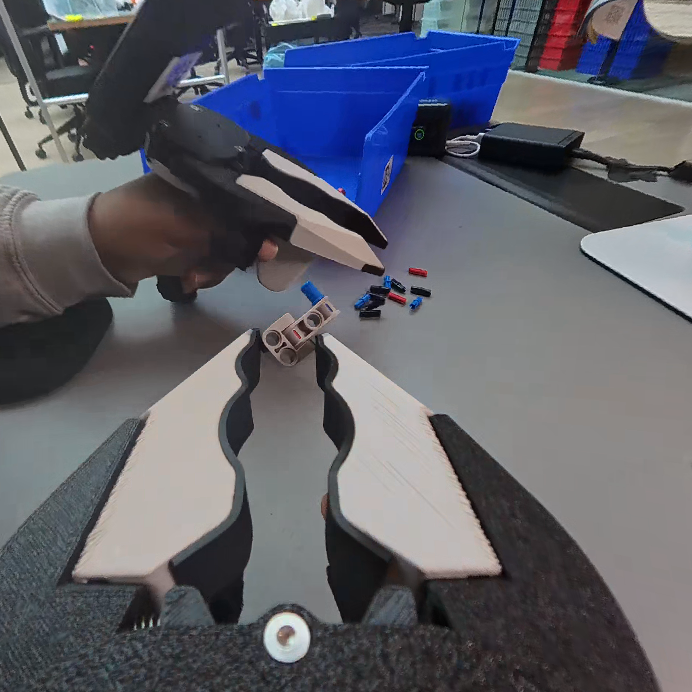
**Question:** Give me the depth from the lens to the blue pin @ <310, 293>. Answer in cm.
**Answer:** 14.2

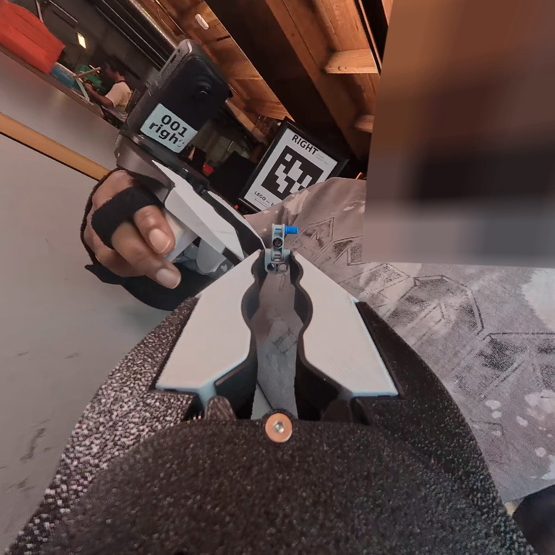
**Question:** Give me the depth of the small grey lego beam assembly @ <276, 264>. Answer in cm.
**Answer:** 14.7

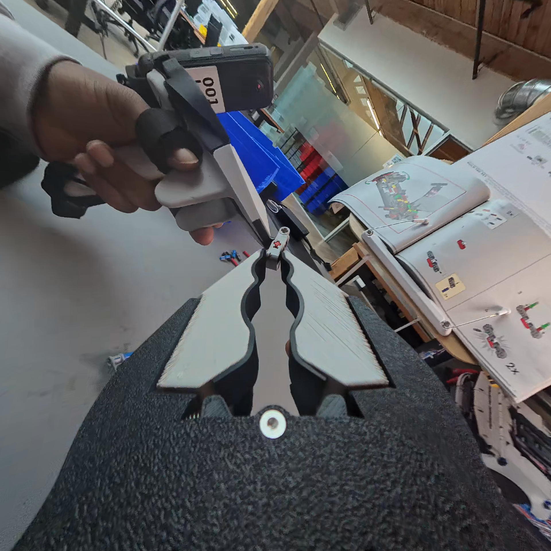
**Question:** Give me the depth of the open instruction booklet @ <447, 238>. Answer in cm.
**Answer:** 37.8

